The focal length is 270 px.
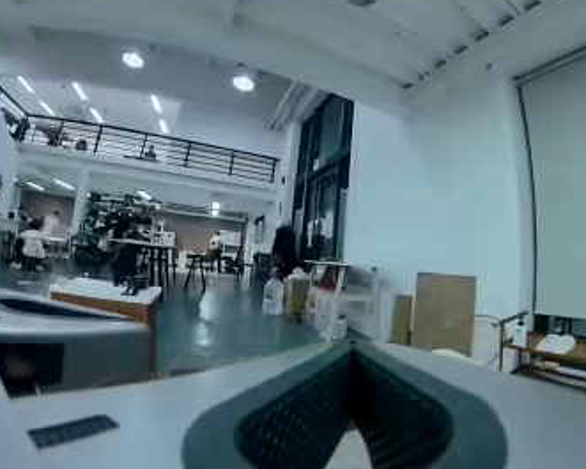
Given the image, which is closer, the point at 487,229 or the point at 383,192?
the point at 487,229

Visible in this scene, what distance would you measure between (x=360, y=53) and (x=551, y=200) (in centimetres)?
207.5

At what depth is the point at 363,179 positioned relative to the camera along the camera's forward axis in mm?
3394

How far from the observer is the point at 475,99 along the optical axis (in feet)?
5.670

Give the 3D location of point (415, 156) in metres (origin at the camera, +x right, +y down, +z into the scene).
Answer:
(1.236, -0.796, 2.446)

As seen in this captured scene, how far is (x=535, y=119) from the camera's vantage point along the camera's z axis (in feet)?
4.508

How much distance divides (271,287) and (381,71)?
2.959 m

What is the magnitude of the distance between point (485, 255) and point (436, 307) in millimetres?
623

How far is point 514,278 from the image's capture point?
1373 mm

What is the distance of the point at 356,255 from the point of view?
11.001ft

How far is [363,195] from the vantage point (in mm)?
3355

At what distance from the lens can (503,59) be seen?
140.0cm

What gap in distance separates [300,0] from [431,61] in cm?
133.5

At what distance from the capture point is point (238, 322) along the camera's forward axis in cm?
301.2

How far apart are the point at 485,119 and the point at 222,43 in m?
2.257

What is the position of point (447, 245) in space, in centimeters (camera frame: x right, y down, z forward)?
(127.6, 11.2, 198.6)

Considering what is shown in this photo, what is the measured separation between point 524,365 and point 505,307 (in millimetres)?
421

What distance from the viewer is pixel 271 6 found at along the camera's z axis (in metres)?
1.690

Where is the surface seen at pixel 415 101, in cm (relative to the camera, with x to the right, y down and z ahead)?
(124.6, -140.0, 237.5)

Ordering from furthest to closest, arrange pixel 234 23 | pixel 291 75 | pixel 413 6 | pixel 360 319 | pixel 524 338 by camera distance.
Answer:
pixel 360 319, pixel 291 75, pixel 234 23, pixel 413 6, pixel 524 338

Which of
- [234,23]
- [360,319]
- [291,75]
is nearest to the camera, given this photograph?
[234,23]

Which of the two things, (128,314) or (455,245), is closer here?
(128,314)

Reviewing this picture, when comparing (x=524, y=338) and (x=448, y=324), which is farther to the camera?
(x=448, y=324)
